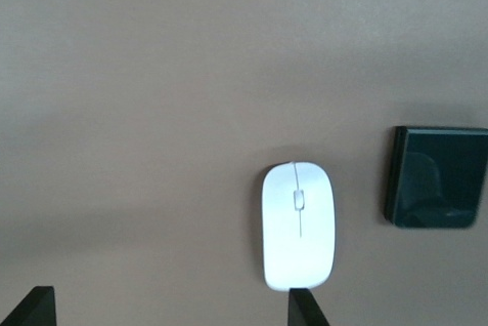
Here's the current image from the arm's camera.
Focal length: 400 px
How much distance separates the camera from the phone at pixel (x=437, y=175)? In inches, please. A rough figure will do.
12 in
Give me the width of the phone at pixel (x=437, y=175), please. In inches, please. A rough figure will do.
3 in
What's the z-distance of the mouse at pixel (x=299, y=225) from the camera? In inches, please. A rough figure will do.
12 in
